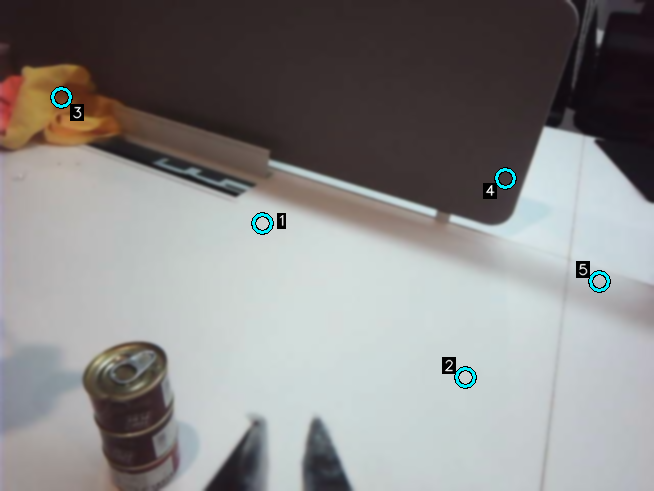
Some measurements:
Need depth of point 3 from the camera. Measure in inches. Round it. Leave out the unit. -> 35
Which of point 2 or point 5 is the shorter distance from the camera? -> point 2
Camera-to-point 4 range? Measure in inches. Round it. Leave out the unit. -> 27
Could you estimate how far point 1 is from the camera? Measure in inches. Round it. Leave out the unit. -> 28
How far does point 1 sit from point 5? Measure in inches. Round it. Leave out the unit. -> 20
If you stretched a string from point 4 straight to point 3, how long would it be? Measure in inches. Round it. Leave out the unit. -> 33
